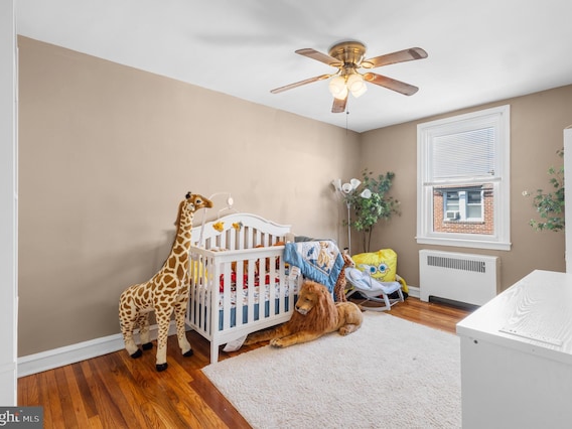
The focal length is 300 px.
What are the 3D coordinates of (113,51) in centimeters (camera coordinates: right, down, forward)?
(-131, -124, 236)

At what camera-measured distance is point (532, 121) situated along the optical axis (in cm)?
306

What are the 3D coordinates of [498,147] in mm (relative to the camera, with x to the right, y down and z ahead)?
(2386, -749, 3318)

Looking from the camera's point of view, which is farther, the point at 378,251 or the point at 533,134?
the point at 378,251

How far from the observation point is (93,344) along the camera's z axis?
2.44 metres

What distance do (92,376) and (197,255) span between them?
3.54 feet

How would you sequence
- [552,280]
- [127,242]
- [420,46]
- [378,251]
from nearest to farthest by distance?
1. [552,280]
2. [420,46]
3. [127,242]
4. [378,251]

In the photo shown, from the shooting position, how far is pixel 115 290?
2.56 metres

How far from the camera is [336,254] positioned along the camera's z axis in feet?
10.3

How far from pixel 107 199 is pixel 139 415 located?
159cm

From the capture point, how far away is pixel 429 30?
6.52 ft

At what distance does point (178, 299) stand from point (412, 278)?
9.90 feet

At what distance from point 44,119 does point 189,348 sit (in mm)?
2036

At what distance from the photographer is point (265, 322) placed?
8.61 ft

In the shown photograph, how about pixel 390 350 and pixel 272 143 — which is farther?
pixel 272 143

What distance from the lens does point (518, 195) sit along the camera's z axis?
318 cm

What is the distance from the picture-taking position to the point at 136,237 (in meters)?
2.65

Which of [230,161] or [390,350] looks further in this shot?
[230,161]

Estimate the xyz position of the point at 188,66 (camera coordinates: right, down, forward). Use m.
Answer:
(-0.81, -1.24, 2.58)

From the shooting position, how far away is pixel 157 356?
2245 millimetres

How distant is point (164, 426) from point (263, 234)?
204 centimetres

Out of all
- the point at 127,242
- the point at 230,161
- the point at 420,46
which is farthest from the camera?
the point at 230,161

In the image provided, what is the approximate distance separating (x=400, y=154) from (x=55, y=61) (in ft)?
12.4
